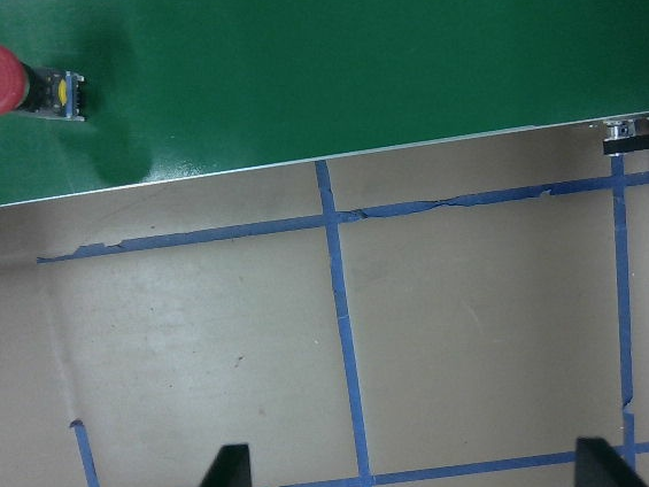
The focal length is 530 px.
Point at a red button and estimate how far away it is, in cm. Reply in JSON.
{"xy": [14, 76], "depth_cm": 29.2}
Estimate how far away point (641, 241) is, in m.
0.448
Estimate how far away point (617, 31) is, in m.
0.350
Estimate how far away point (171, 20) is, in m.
0.350
